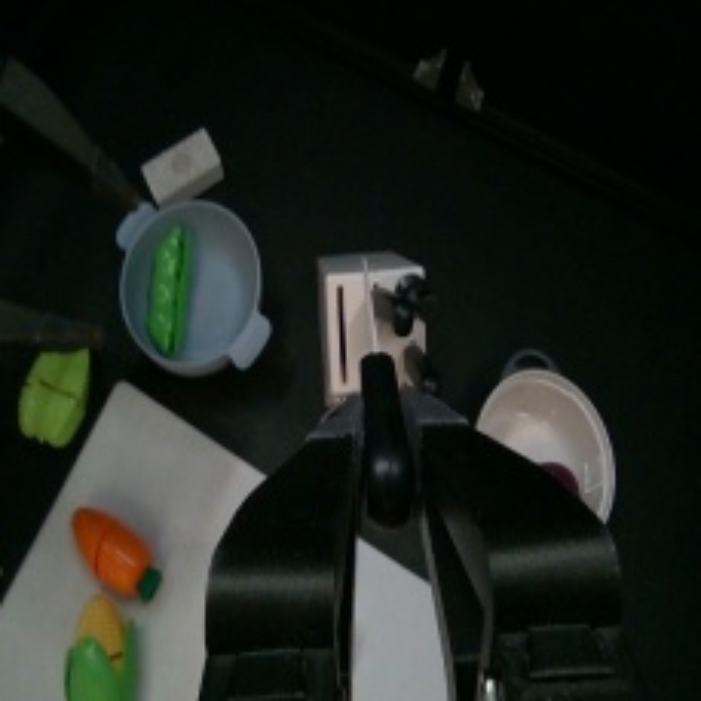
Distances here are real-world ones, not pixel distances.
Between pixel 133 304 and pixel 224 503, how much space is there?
16.2 centimetres

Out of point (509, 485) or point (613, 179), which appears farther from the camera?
point (613, 179)

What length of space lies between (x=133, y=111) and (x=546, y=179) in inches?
18.91

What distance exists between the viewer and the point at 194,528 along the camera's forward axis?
42.8 cm

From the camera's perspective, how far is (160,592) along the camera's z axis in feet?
1.35

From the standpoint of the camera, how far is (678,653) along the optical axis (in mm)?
409

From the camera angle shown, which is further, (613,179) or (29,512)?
(613,179)

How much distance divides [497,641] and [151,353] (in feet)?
1.31

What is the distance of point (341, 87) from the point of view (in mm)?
578

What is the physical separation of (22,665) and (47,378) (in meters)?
0.18

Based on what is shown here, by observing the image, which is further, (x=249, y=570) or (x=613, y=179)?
(x=613, y=179)

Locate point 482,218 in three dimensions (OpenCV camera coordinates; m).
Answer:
(0.146, -0.109, 0.530)

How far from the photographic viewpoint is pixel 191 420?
1.501ft

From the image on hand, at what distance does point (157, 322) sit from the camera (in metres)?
0.45

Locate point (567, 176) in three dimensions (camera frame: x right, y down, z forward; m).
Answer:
(0.250, -0.150, 0.546)

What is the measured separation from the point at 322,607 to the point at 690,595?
490mm

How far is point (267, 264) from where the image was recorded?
507mm

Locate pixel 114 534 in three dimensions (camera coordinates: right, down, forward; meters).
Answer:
(-0.193, 0.113, 0.396)

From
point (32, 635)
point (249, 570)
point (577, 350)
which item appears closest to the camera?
point (249, 570)

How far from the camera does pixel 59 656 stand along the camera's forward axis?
0.40 metres

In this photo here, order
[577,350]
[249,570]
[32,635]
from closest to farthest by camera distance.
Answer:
[249,570] < [32,635] < [577,350]

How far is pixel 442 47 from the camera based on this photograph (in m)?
0.54

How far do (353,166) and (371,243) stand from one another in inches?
3.04
